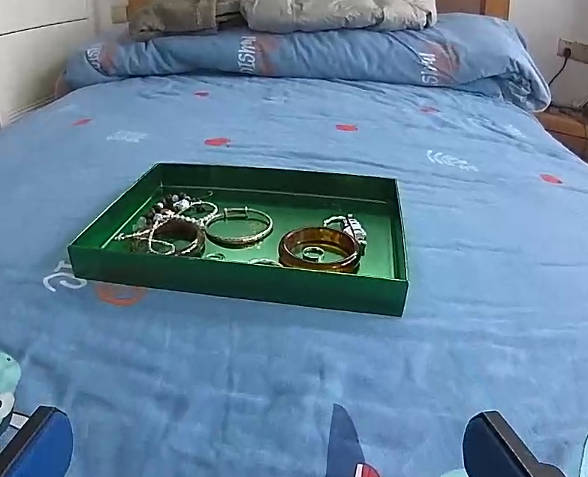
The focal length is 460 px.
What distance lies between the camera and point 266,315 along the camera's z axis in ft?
1.182

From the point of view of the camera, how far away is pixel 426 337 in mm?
342

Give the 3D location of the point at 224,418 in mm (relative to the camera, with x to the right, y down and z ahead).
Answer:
(-43, 112, 273)

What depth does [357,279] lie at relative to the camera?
13.96 inches

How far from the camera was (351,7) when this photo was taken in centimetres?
125.8

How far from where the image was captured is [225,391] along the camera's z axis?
0.959 feet

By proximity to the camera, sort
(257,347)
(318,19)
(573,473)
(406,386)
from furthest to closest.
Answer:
1. (318,19)
2. (257,347)
3. (406,386)
4. (573,473)

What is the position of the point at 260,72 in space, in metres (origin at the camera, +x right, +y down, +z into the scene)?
(-0.095, -0.503, 1.332)

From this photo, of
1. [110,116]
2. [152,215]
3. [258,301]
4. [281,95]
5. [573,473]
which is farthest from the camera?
[281,95]

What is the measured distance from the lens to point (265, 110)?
0.961 metres

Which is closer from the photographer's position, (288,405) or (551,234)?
(288,405)

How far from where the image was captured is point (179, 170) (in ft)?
1.872

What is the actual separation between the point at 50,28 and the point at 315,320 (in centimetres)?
181.0

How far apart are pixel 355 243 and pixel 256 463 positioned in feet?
0.786

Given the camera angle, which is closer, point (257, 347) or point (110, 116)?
point (257, 347)

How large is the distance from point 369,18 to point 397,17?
9.0 cm

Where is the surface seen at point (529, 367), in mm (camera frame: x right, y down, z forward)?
(182, 95, 313)

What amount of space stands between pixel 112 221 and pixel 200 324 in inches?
7.20

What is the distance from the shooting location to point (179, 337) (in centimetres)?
33.6

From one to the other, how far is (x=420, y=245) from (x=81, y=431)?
1.185ft

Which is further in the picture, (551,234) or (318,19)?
(318,19)

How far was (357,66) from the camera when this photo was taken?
130.1 cm

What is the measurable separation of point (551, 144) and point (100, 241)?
3.201ft
